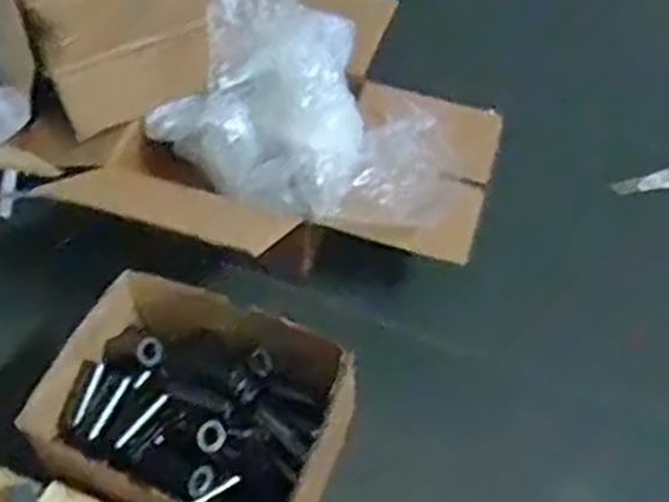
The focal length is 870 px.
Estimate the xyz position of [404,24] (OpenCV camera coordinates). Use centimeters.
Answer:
(7.7, -24.8, 94.8)

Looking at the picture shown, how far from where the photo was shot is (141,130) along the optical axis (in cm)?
86.5

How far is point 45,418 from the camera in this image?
0.629 m

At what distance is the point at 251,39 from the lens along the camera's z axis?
31.36 inches

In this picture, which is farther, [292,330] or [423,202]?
[423,202]

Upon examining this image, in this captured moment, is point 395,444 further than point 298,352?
Yes

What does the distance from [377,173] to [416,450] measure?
0.852 ft

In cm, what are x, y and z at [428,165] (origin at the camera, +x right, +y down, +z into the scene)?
(9.0, -8.1, 83.1)

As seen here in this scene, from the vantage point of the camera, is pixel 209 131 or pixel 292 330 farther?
pixel 209 131

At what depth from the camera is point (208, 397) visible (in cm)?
64.2

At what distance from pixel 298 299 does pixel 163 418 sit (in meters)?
0.216

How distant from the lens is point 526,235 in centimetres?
80.8

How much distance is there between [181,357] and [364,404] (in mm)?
227

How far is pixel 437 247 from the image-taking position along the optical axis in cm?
79.8

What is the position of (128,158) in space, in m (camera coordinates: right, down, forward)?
(-0.207, -0.092, 0.866)

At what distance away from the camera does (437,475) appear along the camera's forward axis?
2.655ft

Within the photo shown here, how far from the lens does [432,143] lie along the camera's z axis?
0.840m

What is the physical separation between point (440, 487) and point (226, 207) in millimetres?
326

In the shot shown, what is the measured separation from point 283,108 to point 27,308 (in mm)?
317

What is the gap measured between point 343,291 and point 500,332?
0.148 meters

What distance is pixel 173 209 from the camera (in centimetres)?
82.6
